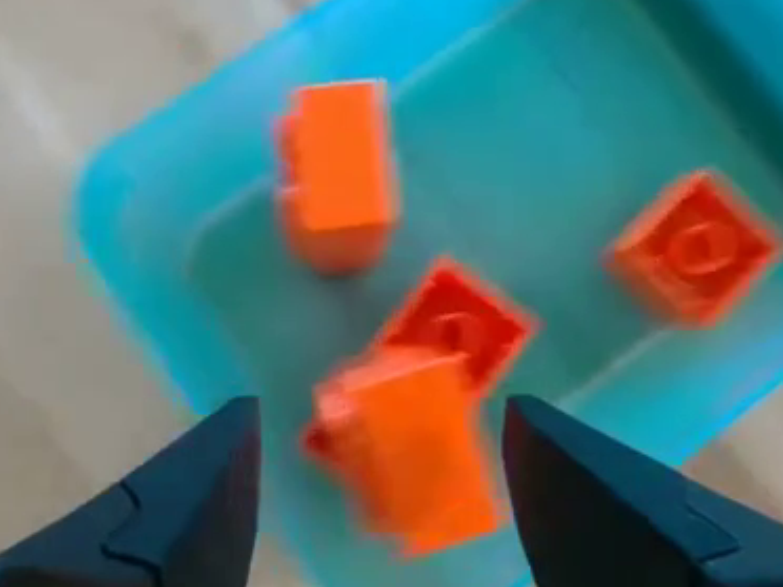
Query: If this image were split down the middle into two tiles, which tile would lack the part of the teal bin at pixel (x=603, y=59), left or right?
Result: Left
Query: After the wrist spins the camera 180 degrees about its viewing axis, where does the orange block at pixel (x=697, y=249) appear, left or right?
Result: Left
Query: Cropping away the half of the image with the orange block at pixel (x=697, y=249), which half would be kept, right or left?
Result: Left
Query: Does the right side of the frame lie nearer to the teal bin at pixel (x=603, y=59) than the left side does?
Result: Yes
